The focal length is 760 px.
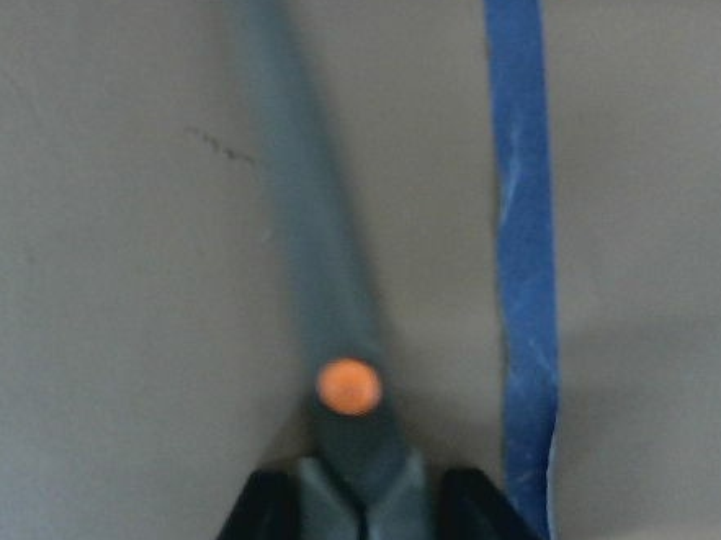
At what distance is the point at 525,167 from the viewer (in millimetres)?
140

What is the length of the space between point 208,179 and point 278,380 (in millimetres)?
41

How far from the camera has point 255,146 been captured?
0.136 m

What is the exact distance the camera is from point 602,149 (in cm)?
14.1

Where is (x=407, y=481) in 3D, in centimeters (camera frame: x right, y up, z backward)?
(0.9, -4.0, -14.7)

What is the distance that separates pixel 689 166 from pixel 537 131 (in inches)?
1.14

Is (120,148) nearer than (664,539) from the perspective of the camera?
Yes

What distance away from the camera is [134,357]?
14.3cm

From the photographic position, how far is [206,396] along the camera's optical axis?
14.6 cm

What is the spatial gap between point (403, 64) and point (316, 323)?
50 millimetres

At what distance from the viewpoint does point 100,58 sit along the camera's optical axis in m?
0.131

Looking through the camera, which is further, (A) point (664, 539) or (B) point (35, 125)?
(A) point (664, 539)

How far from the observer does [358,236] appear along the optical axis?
0.462 ft

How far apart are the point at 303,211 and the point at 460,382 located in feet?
0.148

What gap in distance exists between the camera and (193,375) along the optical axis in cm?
14.5

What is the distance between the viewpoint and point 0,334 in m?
0.140

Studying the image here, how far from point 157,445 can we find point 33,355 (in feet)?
0.097

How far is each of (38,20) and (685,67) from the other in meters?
0.116

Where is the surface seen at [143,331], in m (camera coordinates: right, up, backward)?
(-0.041, -0.012, -0.142)

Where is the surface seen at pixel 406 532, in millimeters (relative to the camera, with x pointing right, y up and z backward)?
(9, -50, -147)
